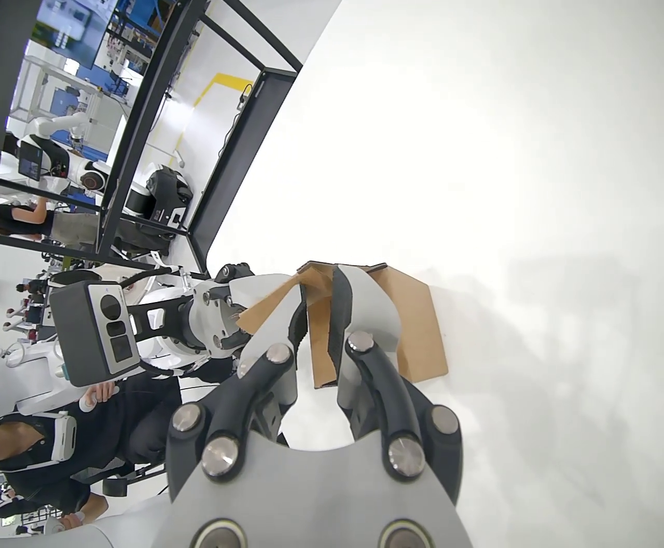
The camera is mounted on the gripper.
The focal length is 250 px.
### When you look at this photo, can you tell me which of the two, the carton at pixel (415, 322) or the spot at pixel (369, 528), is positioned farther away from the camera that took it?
The carton at pixel (415, 322)

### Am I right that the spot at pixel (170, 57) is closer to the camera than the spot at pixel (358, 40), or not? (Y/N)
N

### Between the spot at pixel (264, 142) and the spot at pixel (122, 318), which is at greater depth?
The spot at pixel (264, 142)

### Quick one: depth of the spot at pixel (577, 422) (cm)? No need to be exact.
15 centimetres

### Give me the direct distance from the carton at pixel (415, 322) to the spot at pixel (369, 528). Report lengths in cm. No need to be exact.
15 centimetres

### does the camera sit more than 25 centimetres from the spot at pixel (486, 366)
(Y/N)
N

